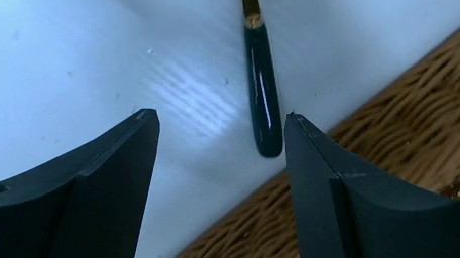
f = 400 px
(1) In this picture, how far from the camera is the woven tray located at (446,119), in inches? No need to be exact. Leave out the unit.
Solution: 7
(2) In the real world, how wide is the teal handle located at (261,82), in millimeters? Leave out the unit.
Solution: 14
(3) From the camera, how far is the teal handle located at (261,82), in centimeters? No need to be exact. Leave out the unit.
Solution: 19
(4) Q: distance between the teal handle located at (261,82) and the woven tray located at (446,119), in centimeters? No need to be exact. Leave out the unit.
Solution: 8
